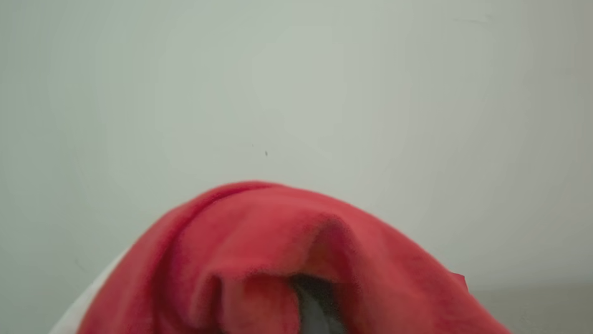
Question: how far away is the spot at pixel column 263, row 118 from the camera in this shot
Answer: The spot at pixel column 263, row 118 sits about 0.600 m away.

Question: Straight-line distance, the spot at pixel column 388, row 155 to the spot at pixel column 186, row 193?
Answer: Straight line: 0.412 m.

Question: How far from the spot at pixel column 263, row 118 is the spot at pixel column 173, row 89?
Answer: About 0.172 m.

